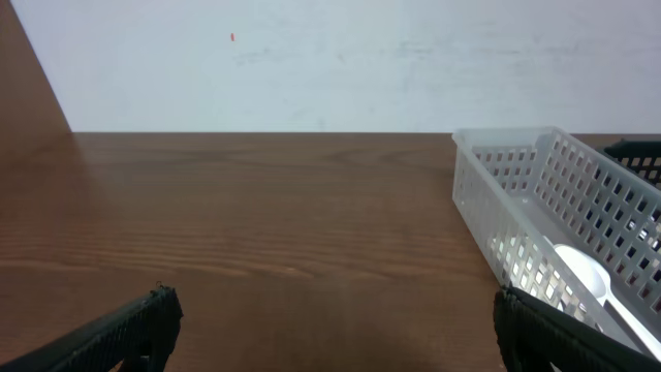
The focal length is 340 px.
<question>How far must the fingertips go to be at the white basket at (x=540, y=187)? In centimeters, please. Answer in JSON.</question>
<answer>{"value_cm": 40.4}</answer>
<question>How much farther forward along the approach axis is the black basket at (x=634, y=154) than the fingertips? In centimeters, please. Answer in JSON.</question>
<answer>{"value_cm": 26.9}</answer>
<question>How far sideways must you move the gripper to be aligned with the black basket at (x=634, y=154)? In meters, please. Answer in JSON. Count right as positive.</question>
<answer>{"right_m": 0.328}</answer>
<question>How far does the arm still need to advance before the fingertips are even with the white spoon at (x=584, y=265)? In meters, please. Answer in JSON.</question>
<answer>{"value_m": 0.170}</answer>
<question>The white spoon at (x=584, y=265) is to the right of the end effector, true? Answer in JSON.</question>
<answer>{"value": true}</answer>
